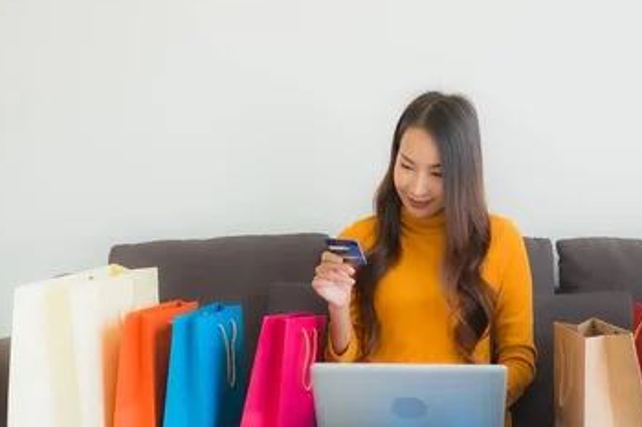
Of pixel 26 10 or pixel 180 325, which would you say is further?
pixel 26 10

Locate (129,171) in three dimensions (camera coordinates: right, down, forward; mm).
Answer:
(-525, -114, 2520)

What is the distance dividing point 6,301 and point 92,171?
0.44 metres

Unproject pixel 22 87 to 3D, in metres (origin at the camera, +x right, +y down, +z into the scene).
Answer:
(-0.82, -0.35, 2.55)

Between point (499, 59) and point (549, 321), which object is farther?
point (499, 59)

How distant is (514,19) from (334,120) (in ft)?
1.80

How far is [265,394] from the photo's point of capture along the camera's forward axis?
1728mm

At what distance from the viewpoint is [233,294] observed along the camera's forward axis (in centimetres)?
218

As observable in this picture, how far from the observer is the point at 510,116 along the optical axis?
2395 millimetres

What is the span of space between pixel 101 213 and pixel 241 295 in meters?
0.57

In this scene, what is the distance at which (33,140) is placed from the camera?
2.55 metres

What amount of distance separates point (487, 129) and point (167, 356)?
1.07 metres

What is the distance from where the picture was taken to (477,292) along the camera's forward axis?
1800 mm

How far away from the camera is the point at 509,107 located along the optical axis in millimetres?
2395

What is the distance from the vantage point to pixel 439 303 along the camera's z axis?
1.84 m

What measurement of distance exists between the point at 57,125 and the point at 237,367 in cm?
102

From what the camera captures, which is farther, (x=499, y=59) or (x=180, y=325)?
(x=499, y=59)

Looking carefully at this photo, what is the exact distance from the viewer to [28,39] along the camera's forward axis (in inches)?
100

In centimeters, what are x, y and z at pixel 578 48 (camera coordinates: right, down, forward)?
(69, -44, 238)

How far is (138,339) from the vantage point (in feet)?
5.77

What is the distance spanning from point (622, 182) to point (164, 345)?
1.30 meters
